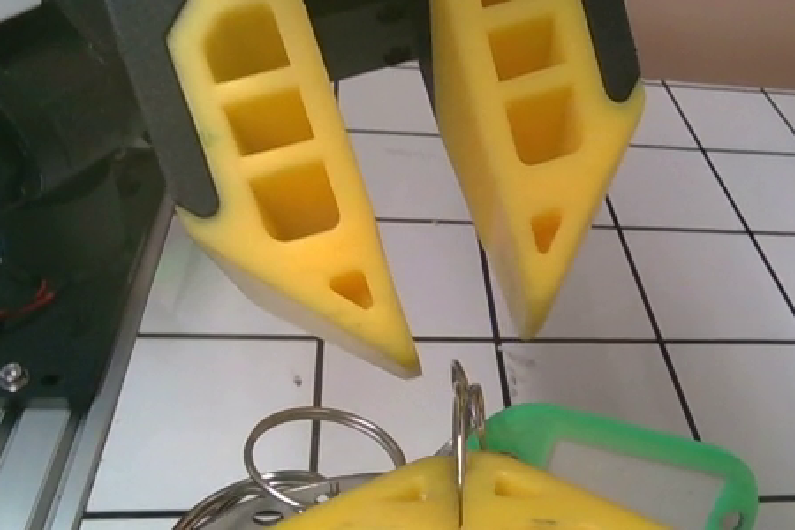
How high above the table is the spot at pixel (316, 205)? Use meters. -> Its height is 0.240 metres.
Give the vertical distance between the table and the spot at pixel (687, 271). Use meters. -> It's 0.000 metres up.
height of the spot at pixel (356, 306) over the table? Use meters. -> It's 0.236 metres up.
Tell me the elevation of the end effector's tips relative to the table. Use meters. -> I'd estimate 0.224 metres.
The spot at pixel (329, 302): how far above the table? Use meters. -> Its height is 0.237 metres.
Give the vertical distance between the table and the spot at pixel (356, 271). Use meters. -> It's 0.240 metres up.
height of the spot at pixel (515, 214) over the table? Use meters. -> Its height is 0.247 metres.
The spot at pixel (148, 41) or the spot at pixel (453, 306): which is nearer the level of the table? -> It's the spot at pixel (453, 306).
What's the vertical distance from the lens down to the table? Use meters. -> The camera is at 0.312 metres.
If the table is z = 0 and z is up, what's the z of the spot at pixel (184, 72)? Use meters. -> Its height is 0.258 metres.
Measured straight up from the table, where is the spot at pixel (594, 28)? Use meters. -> It's 0.267 metres up.
